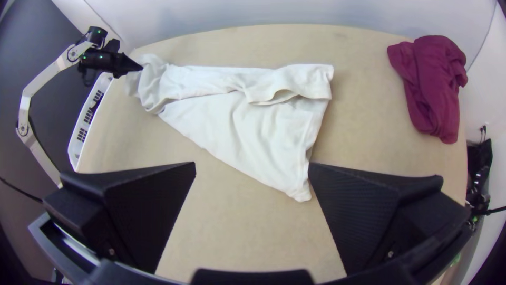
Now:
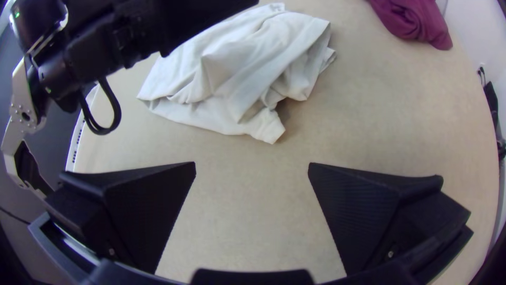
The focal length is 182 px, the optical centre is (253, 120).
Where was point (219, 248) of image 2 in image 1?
[244, 264]
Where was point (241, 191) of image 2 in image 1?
[269, 229]
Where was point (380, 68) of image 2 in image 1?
[392, 156]
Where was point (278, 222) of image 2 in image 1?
[291, 253]
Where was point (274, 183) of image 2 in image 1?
[294, 228]
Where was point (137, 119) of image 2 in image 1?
[168, 135]
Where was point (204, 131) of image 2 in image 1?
[243, 175]
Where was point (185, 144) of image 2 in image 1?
[223, 180]
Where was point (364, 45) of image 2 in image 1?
[386, 131]
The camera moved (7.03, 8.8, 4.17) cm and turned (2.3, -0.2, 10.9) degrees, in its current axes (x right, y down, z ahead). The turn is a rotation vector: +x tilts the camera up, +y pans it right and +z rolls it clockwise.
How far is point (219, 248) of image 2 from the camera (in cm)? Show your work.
In image 1: (244, 264)
Lens distortion: too large to triangulate
Estimated depth ≈ 17.2 cm
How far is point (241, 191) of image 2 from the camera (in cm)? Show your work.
In image 1: (269, 229)
Lens distortion: too large to triangulate
Estimated depth ≈ 19.1 cm
